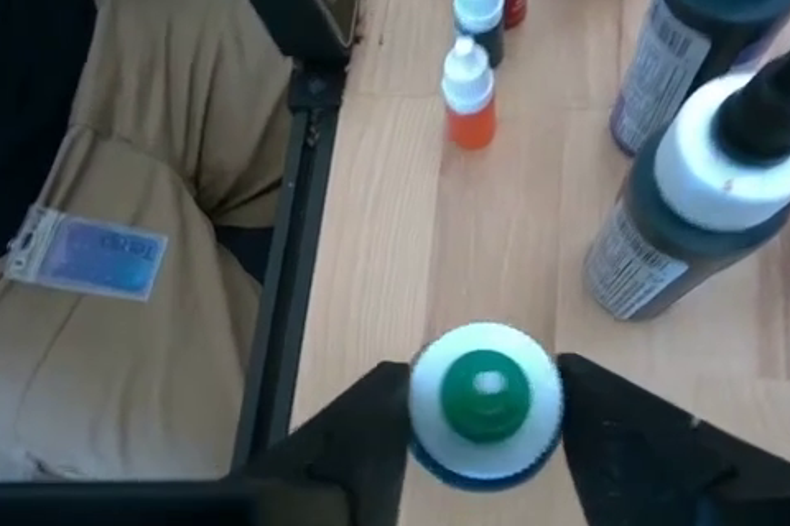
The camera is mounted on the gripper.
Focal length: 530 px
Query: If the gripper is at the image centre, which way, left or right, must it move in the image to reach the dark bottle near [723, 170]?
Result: Right.
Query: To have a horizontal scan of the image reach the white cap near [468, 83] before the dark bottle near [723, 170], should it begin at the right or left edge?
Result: Left.
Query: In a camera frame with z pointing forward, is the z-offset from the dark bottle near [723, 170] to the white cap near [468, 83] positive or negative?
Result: Positive.
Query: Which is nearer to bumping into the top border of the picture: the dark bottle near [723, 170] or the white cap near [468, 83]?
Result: The white cap.
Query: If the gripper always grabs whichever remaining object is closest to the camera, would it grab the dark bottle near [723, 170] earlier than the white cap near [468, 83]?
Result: Yes.
